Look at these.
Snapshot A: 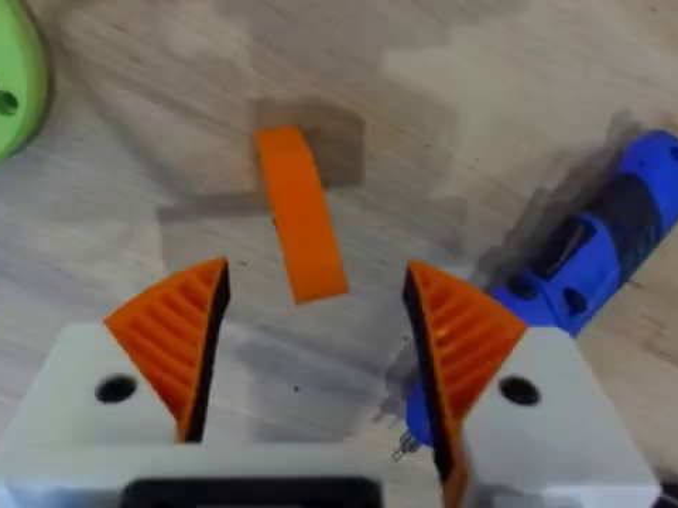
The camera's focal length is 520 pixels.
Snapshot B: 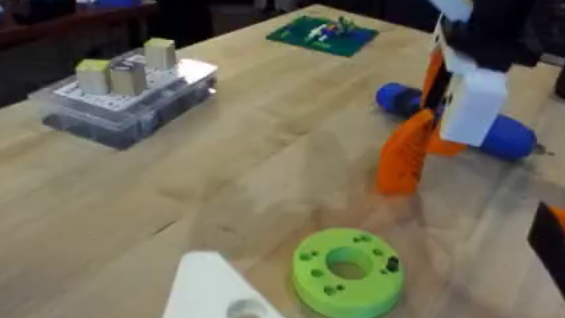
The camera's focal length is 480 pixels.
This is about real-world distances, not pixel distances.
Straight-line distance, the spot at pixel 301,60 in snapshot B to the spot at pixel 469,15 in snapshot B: 46.8 cm.
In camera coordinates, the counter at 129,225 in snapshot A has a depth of 24.6 cm.
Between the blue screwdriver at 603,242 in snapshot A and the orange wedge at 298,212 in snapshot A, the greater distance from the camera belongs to the blue screwdriver.
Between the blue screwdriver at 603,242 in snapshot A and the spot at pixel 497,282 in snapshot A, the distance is 6.3 cm.
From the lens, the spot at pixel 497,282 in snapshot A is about 31.9 cm away.
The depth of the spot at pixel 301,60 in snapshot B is 81.2 cm.
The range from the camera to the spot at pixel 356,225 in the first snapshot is 27.6 cm.
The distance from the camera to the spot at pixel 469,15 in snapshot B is 36.0 cm.
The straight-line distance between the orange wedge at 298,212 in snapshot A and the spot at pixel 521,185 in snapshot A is 16.3 cm.
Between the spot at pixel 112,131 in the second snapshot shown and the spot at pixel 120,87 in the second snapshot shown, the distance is 5.9 cm.
